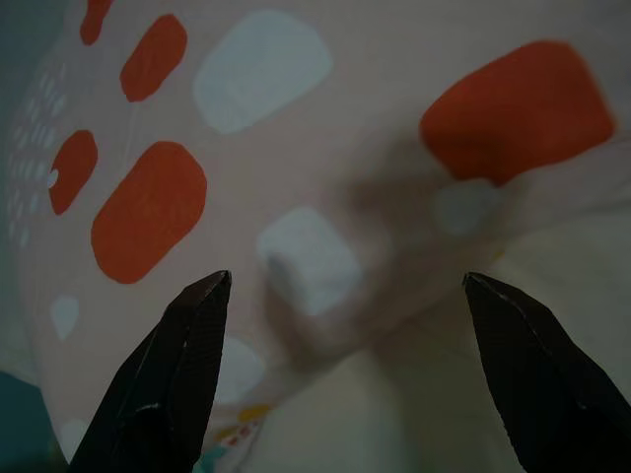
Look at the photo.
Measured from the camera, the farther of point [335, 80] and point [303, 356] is point [303, 356].
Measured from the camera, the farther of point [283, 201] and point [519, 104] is point [283, 201].
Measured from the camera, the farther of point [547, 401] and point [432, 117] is point [432, 117].
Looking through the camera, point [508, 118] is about 12.1 centimeters away.
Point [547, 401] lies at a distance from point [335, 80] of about 10.8 centimeters.
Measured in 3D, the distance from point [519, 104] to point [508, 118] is 0.5 centimeters.
